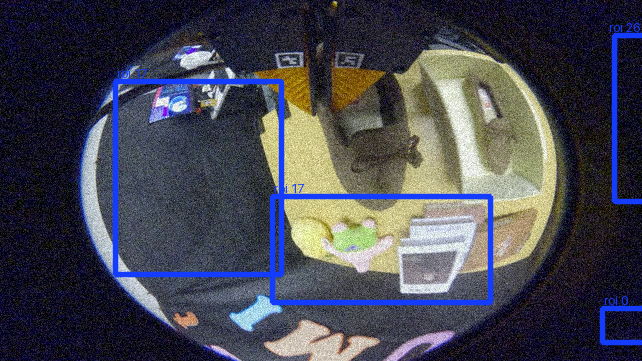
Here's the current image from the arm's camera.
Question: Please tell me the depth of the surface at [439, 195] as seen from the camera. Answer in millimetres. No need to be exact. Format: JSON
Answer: {"estimate_mm": 336}

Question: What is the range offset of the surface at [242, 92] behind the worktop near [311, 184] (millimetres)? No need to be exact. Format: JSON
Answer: {"estimate_mm": 748}

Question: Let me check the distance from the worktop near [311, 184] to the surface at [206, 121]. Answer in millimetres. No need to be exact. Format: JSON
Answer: {"estimate_mm": 1005}

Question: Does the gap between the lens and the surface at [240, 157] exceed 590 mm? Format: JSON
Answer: {"estimate": true}

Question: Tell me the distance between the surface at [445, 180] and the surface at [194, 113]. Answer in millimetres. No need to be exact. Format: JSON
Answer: {"estimate_mm": 1402}

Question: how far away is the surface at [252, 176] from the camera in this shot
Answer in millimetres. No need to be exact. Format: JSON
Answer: {"estimate_mm": 1127}

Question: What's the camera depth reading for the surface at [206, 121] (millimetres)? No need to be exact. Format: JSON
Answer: {"estimate_mm": 959}

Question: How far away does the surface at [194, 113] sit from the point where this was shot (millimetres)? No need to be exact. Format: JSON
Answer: {"estimate_mm": 851}

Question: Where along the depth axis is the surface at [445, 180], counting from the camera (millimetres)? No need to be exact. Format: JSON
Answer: {"estimate_mm": 317}

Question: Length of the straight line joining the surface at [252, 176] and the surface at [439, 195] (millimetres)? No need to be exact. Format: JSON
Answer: {"estimate_mm": 1113}

